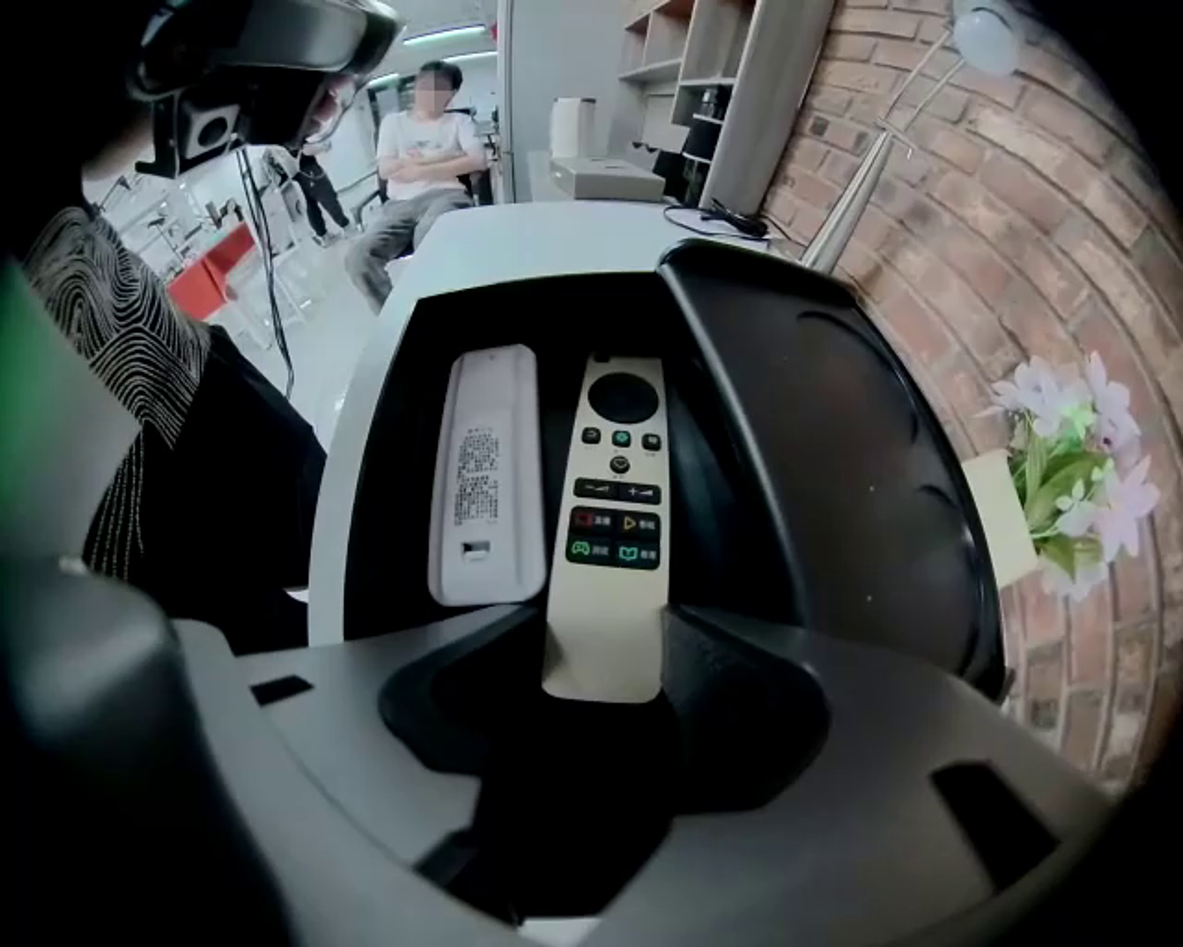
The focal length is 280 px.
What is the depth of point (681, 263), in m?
0.116
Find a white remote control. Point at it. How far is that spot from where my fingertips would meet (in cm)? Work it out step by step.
Where the fingertips would meet: pixel (581, 603), depth ≈ 10.7 cm
White remote control: pixel (610, 574), depth ≈ 10.1 cm
Forward = object depth − fingertip depth = 10.1 − 10.7 = -0.6 cm
Right of the fingertips ≈ 1.2 cm
Down from the fingertips ≈ -1.5 cm
Straight-line distance = √(forward² + right² + down²) = √((-0.6)² + 1.2² + (-1.5)²) = 2.0 cm
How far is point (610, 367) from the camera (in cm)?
14.6
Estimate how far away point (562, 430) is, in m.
0.139
